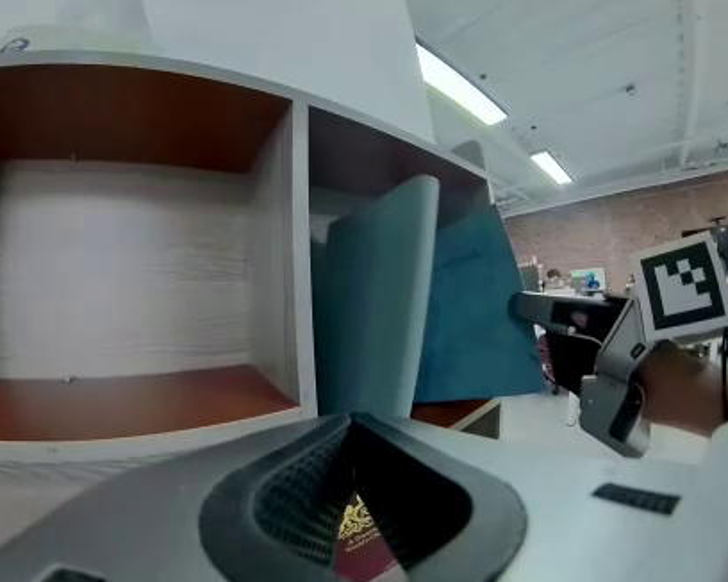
Find the distance between the surface at x=423, y=136 and the surface at x=206, y=320. A rough figure will do. Answer: 463 mm
How far back from the lens is the surface at x=473, y=397? A rough figure will do. Answer: 271 mm
Depth to the surface at x=291, y=100, please. A rough figure will do. Answer: 156 mm
distance from camera to the surface at x=127, y=329? A rough figure will do. Answer: 190 mm
The surface at x=457, y=320 or the surface at x=411, y=45: which one is nearer the camera? Answer: The surface at x=457, y=320
How far does the surface at x=423, y=136 lie from the point of view of this shot? A rough figure will do. Answer: 449 mm
Let me check the distance from the surface at x=127, y=329 to the surface at x=291, y=100. A rough figure will do. Answer: 235 mm
